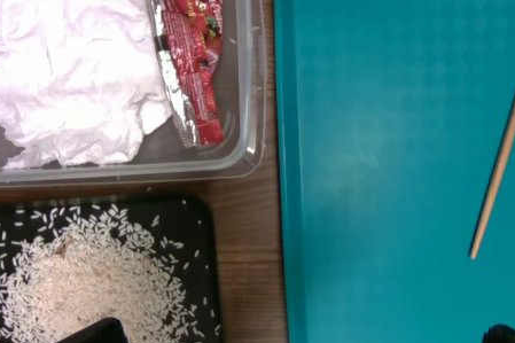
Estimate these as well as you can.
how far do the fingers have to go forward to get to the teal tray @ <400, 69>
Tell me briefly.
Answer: The teal tray @ <400, 69> is 25.2 cm ahead.
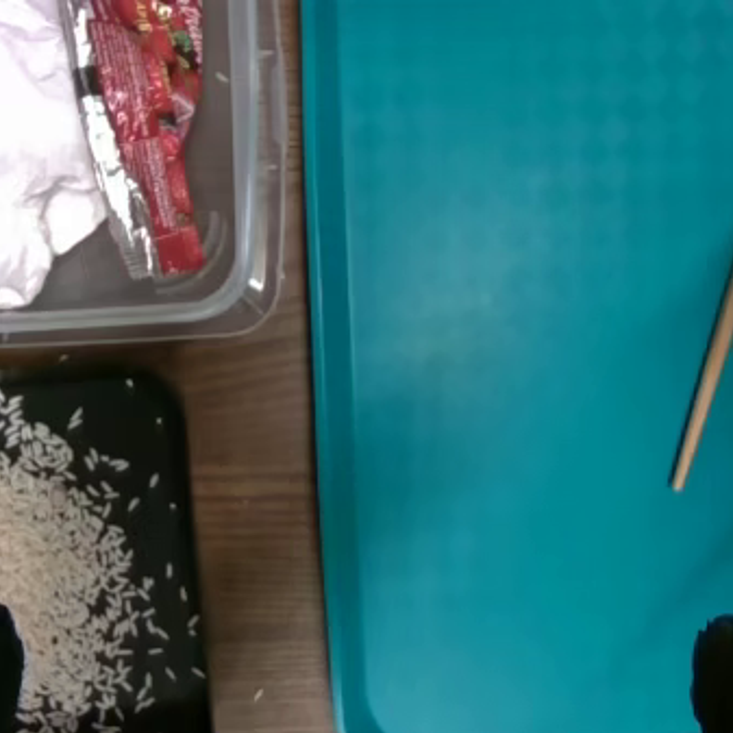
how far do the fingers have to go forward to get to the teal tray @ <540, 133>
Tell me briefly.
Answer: The teal tray is 25.2 cm ahead.
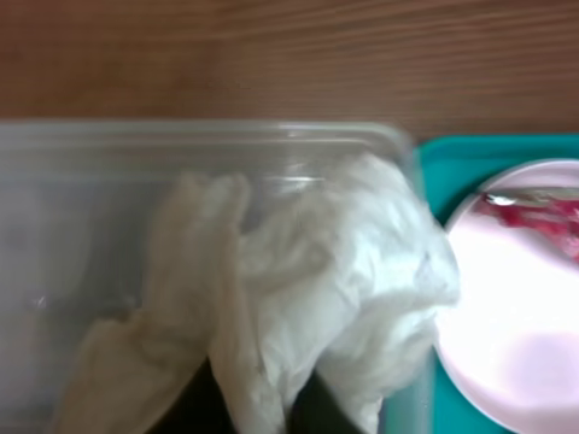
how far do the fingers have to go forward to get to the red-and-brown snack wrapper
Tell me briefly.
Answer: The red-and-brown snack wrapper is 15.0 cm ahead.
